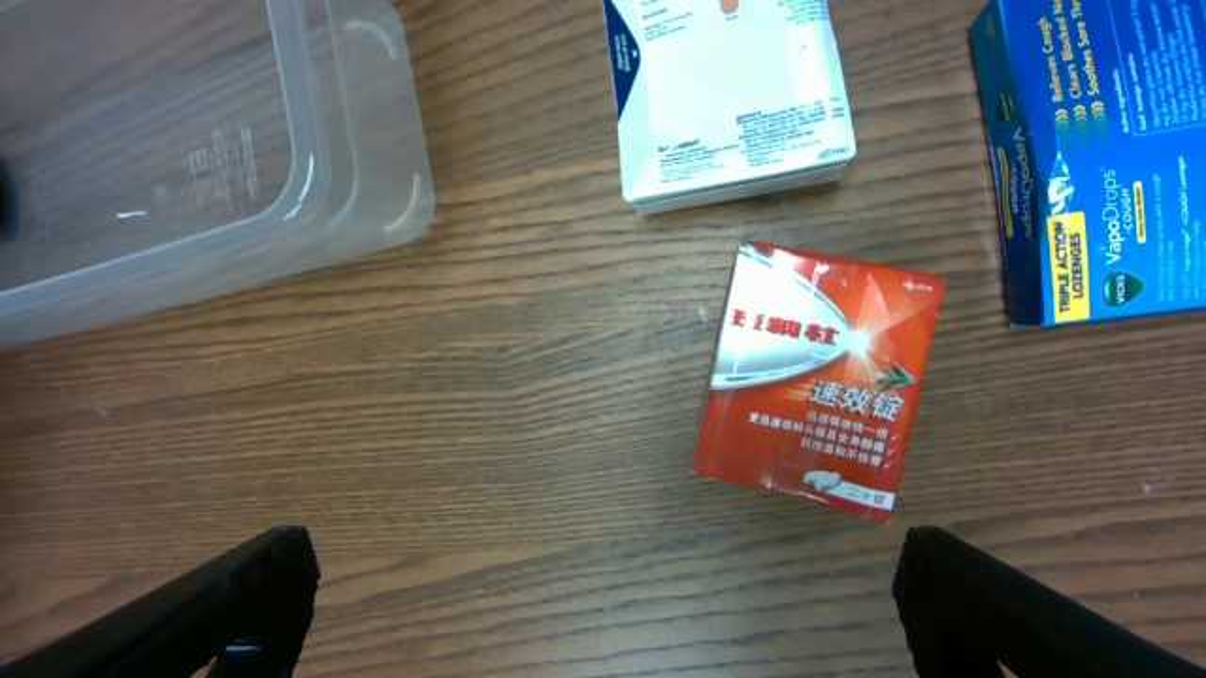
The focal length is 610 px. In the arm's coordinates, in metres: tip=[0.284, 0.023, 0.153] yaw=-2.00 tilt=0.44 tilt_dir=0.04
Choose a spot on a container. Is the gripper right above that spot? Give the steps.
Container: pixel (215, 149)
Going straight down, the gripper lands at: (680, 405)
Gap right in the picture ≈ -0.234 m
Gap up in the picture ≈ 0.119 m
Picture right, in the arm's axes = (cos(yaw), sin(yaw)) = (cos(-2.00), sin(-2.00)) = (-0.416, -0.909)
Picture up, in the arm's axes = (-sin(yaw), cos(yaw)) = (0.909, -0.416)
Move = gap right × picture right + gap up × picture up = -0.234 × (-0.416, -0.909) + 0.119 × (0.909, -0.416) = (0.206, 0.163) m
New position = tip + move = (0.284, 0.023) + (0.206, 0.163) = (0.490, 0.186) m
Length of the move = √(0.206² + 0.163²) = 0.263 m
Lined up (within 0.02 m)? 0.263 ≥ 0.02, so no
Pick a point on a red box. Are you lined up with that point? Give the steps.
Red box: pixel (831, 319)
Going straight down, the gripper lands at: (680, 405)
Gap right in the picture ≈ 0.054 m
Gap up in the picture ≈ 0.036 m
Picture right, in the arm's axes = (cos(yaw), sin(yaw)) = (cos(-2.00), sin(-2.00)) = (-0.416, -0.909)
Picture up, in the arm's axes = (-sin(yaw), cos(yaw)) = (0.909, -0.416)
Move = gap right × picture right + gap up × picture up = 0.054 × (-0.416, -0.909) + 0.036 × (0.909, -0.416) = (0.010, -0.064) m
New position = tip + move = (0.284, 0.023) + (0.010, -0.064) = (0.294, -0.041) m
Length of the move = √(0.010² + (-0.064)²) = 0.065 m
Lined up (within 0.02 m)? 0.065 ≥ 0.02, so no
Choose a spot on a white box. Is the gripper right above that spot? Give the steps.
White box: pixel (726, 66)
Going straight down, the gripper lands at: (680, 405)
Gap right in the picture ≈ 0.018 m
Gap up in the picture ≈ 0.122 m
Picture right, in the arm's axes = (cos(yaw), sin(yaw)) = (cos(-2.00), sin(-2.00)) = (-0.416, -0.909)
Picture up, in the arm's axes = (-sin(yaw), cos(yaw)) = (0.909, -0.416)
Move = gap right × picture right + gap up × picture up = 0.018 × (-0.416, -0.909) + 0.122 × (0.909, -0.416) = (0.103, -0.067) m
New position = tip + move = (0.284, 0.023) + (0.103, -0.067) = (0.387, -0.044) m
Length of the move = √(0.103² + (-0.067)²) = 0.123 m
Lined up (within 0.02 m)? 0.123 ≥ 0.02, so no
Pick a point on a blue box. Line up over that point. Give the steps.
Blue box: pixel (1090, 64)
Going straight down, the gripper lands at: (680, 405)
Gap right in the picture ≈ 0.129 m
Gap up in the picture ≈ 0.116 m
Picture right, in the arm's axes = (cos(yaw), sin(yaw)) = (cos(-2.00), sin(-2.00)) = (-0.416, -0.909)
Picture up, in the arm's axes = (-sin(yaw), cos(yaw)) = (0.909, -0.416)
Move = gap right × picture right + gap up × picture up = 0.129 × (-0.416, -0.909) + 0.116 × (0.909, -0.416) = (0.052, -0.166) m
New position = tip + move = (0.284, 0.023) + (0.052, -0.166) = (0.336, -0.143) m
Length of the move = √(0.052² + (-0.166)²) = 0.174 m
Already lined up (within 0.02 m)? 0.174 ≥ 0.02, so no
